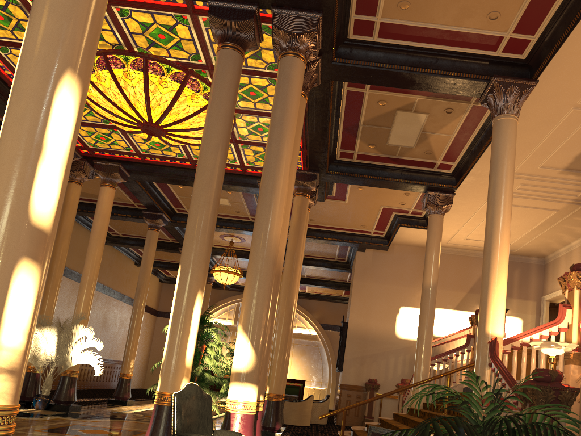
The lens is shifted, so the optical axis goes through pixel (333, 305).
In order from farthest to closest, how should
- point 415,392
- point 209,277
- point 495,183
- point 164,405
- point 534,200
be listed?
point 209,277, point 534,200, point 415,392, point 495,183, point 164,405

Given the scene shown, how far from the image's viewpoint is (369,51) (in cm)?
730

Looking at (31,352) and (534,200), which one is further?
(534,200)

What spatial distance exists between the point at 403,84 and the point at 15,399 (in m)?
6.99

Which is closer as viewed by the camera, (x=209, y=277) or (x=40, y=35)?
(x=40, y=35)

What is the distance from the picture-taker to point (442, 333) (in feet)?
54.2

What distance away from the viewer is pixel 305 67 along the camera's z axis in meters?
6.59

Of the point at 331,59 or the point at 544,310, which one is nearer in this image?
the point at 331,59

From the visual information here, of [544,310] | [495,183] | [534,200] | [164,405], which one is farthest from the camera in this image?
[544,310]

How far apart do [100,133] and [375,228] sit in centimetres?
805

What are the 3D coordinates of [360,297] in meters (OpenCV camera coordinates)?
(1.04, -0.30, 16.86)

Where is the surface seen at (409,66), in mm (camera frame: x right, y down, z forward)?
(1138, -3550, 7325)

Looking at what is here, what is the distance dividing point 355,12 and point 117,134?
665 cm

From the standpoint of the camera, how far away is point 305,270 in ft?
72.5

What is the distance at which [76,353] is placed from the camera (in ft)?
37.0

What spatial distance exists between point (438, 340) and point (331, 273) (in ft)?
27.8

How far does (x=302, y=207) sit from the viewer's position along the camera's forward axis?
436 inches

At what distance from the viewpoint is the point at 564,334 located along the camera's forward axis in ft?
23.1

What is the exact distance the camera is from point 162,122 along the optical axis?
9.11 metres

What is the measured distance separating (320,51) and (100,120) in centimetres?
579

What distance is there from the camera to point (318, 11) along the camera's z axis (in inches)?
249

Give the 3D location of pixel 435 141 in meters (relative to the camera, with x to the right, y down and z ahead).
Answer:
(2.06, -3.27, 9.80)

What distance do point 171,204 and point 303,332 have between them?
13.8 metres
